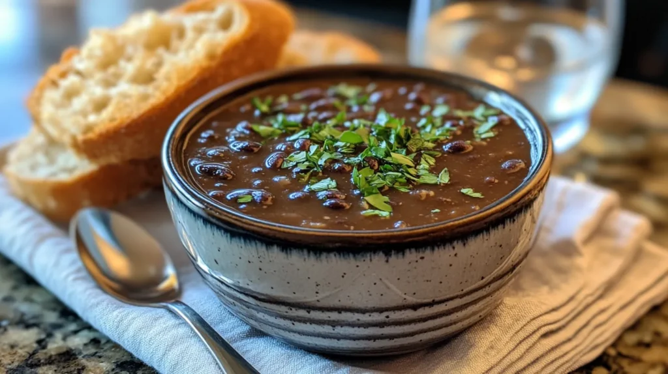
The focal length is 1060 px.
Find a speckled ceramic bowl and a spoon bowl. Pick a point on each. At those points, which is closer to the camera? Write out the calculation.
Speckled ceramic bowl: pixel (357, 262), depth: about 33.6 cm
Spoon bowl: pixel (123, 257), depth: about 43.3 cm
Depths: 33.6 < 43.3
Closer to the camera: speckled ceramic bowl
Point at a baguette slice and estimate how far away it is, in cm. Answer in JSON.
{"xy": [73, 178], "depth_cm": 46.1}
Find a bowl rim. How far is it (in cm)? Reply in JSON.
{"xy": [347, 236], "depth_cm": 33.3}
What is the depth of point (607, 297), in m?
0.420
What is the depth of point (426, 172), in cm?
37.8
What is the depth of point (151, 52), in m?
0.497
